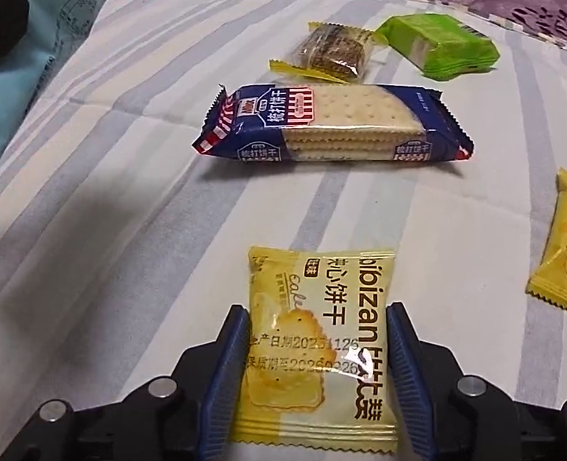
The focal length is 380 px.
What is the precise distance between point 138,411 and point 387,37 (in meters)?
0.28

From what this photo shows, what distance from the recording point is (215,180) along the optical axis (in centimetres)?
17.7

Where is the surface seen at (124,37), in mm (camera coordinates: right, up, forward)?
(-155, 180, 309)

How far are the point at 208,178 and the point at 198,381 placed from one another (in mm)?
113

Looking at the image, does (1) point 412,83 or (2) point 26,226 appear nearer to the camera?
(2) point 26,226

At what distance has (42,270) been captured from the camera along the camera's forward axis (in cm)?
15.5

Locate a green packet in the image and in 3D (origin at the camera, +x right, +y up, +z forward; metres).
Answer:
[442, 45], at (0.100, 0.118, 0.209)

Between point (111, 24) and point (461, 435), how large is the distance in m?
0.45

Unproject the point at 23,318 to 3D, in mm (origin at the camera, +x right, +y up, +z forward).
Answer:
(-118, -40, 140)

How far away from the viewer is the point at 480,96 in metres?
0.21

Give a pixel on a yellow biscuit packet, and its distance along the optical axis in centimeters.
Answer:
(318,347), 11.4 centimeters

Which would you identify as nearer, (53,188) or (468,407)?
(468,407)

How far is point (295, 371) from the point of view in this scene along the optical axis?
0.364 feet

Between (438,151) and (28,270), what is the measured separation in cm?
20.3

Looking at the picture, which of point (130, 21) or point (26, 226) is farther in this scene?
point (130, 21)

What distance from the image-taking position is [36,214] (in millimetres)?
177

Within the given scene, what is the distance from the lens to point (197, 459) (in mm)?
64

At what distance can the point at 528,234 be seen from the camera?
0.14 m

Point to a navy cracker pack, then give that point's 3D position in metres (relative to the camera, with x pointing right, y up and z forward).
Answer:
[337,123], at (0.023, 0.046, 0.161)

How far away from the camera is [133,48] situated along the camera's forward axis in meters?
0.29
